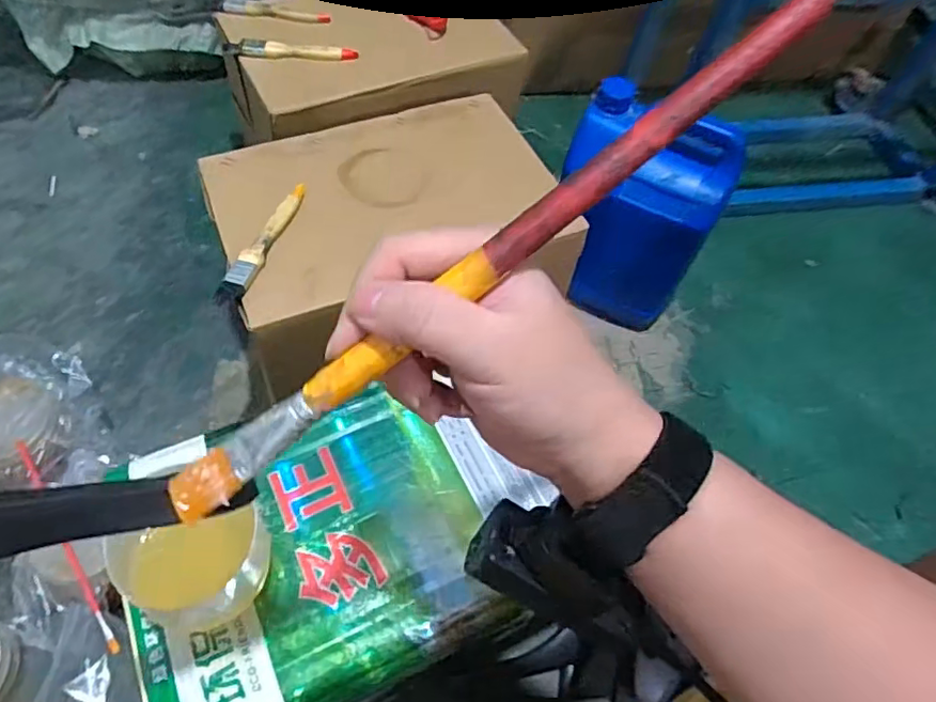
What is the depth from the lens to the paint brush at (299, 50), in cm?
77.0
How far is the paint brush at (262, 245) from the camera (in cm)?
58.9
